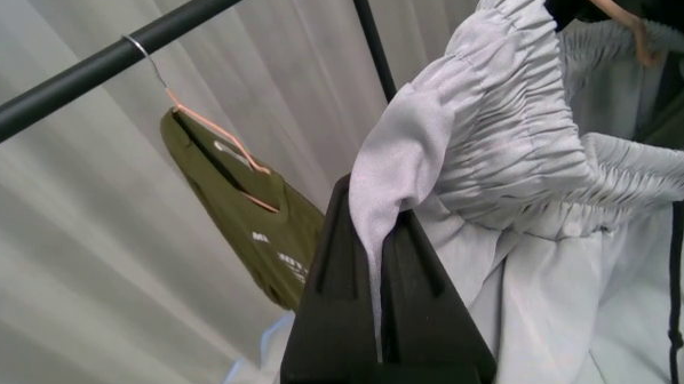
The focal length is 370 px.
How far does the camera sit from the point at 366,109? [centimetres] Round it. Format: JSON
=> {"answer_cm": 138}
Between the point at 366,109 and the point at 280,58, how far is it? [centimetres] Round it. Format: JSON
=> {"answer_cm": 41}
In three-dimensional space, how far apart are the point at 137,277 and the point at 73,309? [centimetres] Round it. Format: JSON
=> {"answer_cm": 17}
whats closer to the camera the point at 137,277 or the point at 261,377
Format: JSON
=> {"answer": "point at 137,277"}
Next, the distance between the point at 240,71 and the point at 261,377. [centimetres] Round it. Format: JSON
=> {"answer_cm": 105}
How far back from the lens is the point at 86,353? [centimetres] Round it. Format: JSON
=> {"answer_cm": 102}
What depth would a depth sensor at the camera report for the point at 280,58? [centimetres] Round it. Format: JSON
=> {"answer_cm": 109}
